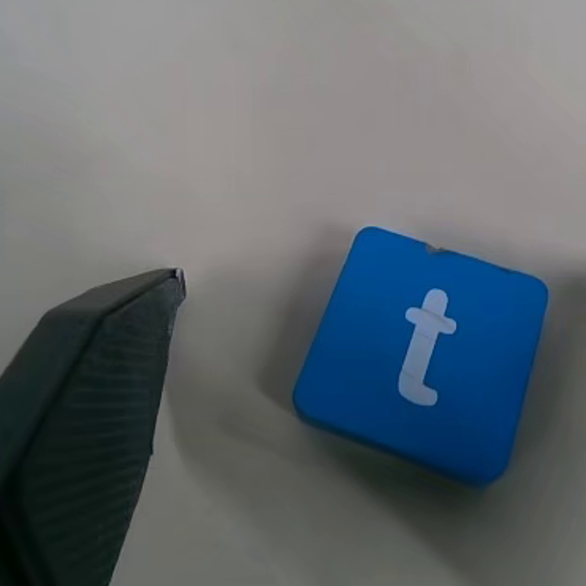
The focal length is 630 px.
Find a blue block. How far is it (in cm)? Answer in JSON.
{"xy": [417, 369], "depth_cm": 9.0}
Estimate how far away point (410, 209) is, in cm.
11.5
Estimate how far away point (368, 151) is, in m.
0.12
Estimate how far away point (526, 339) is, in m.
0.09
